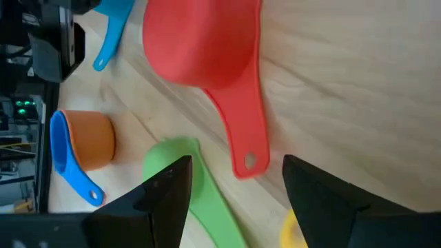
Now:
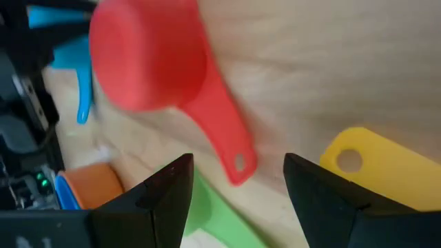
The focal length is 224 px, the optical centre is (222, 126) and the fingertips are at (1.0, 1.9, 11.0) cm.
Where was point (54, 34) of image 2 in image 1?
out of view
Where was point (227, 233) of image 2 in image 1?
[209, 216]
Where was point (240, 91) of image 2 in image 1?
[269, 96]
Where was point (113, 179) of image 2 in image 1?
[109, 132]
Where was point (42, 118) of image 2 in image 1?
[71, 53]
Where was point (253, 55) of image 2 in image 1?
[295, 69]
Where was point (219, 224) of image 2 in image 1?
[204, 208]
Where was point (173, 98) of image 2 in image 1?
[205, 82]
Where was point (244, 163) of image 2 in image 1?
[255, 163]
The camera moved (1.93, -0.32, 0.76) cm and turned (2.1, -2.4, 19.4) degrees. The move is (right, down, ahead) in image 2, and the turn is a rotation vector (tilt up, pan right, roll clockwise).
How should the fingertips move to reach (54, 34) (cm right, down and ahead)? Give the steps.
In image 1: out of view, so can't triangulate
Estimated depth ~ 15.9 cm
Right of the camera ~ -12.1 cm
Down from the camera ~ -6.6 cm
Offset = (right, down, depth) - fingertips = (-12.1, -6.6, 15.9) - (1.0, 1.9, 11.0) = (-13.1, -8.5, 4.9) cm
Between the fingers? no
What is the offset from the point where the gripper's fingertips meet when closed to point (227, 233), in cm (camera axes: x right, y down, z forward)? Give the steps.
In image 1: (209, 216)
Lens distortion: small
With the camera's turn undone = (209, 216) rotated by (-2.1, 2.4, -19.4) degrees = (251, 223)
Shift in x = 251 - 227 = 24 px
Pixels from centre = 251 - 222 = 29 px
Depth = (focal length * move right - pixels from centre * move ahead) / shift = (224 * 1.93 - 29 * 0.76) / 24 = (432.32 - 22.04) / 24 = 410.28 / 24 = 17.1 cm
Right of the camera = (x - centre x) * depth / focal length = (227 - 222) * 17.1 / 224 = 0.4 cm
Down from the camera = (y - centre y) * depth / focal length = (233 - 126) * 17.1 / 224 = 8.2 cm
Offset = (right, down, depth) - fingertips = (0.4, 8.2, 17.1) - (1.0, 1.9, 11.0) = (-0.6, 6.3, 6.1) cm
Between the fingers? no
